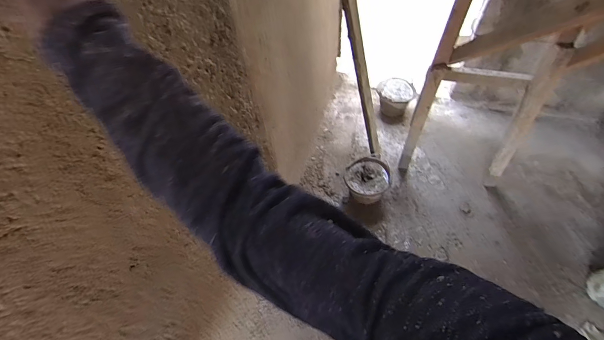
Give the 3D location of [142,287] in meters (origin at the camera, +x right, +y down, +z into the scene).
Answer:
(-0.326, 0.241, 0.666)

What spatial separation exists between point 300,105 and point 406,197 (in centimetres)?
72.5

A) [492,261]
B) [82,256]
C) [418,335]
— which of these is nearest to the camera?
[418,335]

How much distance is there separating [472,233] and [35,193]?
162.5 centimetres

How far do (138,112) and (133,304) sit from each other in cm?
53.7

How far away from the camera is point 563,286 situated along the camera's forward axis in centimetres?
137.9

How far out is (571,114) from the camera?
1.85 m

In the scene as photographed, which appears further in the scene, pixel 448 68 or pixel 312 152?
pixel 312 152

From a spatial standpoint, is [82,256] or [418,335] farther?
[82,256]

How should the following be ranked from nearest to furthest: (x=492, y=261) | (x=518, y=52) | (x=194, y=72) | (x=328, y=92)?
(x=194, y=72) → (x=492, y=261) → (x=518, y=52) → (x=328, y=92)

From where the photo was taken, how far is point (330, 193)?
175.0 centimetres

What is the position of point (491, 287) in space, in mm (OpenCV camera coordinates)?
(124, 77, 213)

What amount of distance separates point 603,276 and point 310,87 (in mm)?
1472

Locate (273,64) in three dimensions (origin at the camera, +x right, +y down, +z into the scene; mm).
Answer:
(-95, -360, 1108)

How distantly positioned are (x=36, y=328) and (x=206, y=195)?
15.87 inches

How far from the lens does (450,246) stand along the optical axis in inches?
60.16

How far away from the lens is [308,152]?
1.88m

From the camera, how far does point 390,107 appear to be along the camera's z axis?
6.461 feet

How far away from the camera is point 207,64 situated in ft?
2.40

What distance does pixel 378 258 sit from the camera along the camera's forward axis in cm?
24.5

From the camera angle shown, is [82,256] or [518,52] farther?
[518,52]

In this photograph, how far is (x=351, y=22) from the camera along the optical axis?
1159 mm

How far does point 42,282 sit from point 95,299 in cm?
11.7
